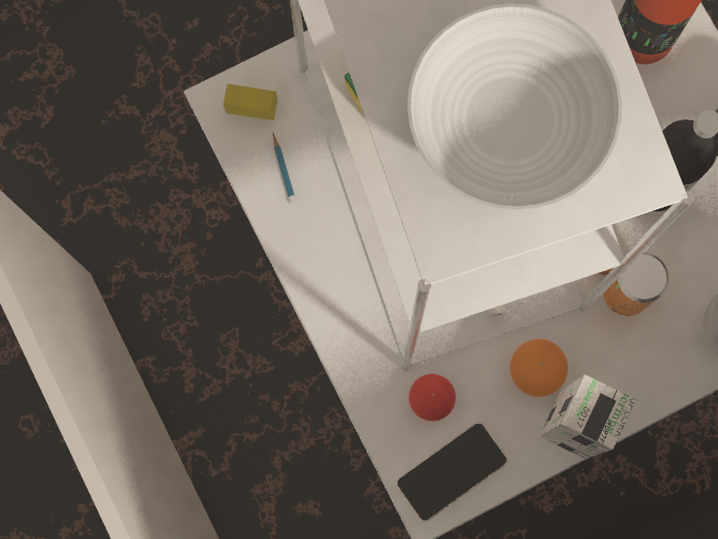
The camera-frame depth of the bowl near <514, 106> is 1.29 m.
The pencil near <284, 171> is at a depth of 1.93 m.
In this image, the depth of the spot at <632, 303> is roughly 1.80 m.
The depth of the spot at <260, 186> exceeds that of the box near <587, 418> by 0.28 m.
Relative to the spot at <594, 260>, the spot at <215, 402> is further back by 1.02 m.
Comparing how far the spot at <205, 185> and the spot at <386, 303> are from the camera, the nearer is the spot at <386, 303>.
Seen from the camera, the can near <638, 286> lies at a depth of 1.78 m.
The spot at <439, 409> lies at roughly 1.82 m from the camera.
